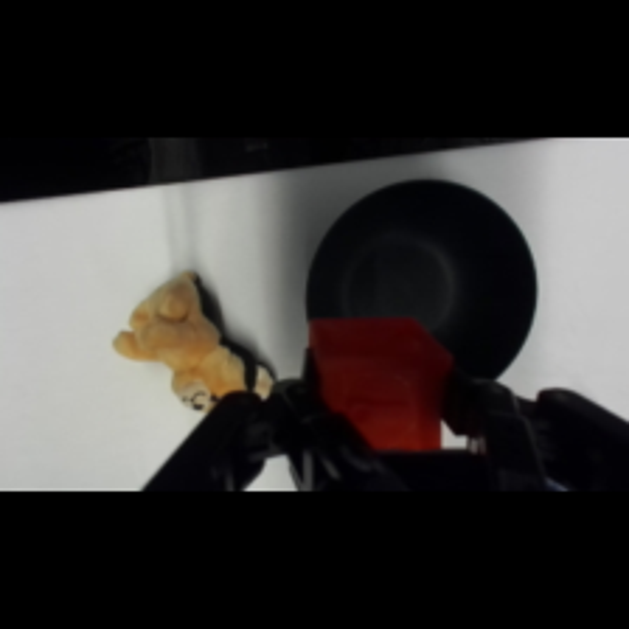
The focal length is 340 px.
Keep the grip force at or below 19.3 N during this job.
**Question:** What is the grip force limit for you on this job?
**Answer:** 19.3 N

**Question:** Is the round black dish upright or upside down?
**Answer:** The black dish is upright, with its open side facing up.

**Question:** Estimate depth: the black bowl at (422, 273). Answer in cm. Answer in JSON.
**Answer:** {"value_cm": 31.4}

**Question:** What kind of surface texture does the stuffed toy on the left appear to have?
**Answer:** Soft and plush

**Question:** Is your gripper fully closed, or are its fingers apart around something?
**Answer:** Apart, around a red block

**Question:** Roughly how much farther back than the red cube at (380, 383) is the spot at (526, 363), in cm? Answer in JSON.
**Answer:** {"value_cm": 19.7}

